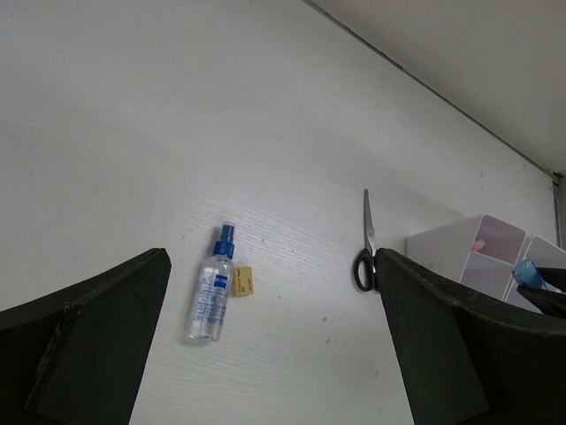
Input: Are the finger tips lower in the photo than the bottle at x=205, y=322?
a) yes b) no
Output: b
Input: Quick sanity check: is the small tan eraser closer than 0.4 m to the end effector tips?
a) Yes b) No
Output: a
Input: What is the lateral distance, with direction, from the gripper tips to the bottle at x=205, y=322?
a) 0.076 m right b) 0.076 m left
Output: b
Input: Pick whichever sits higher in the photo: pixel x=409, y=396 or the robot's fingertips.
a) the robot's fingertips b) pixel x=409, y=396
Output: a
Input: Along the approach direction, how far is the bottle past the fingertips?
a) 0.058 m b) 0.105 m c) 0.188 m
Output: a
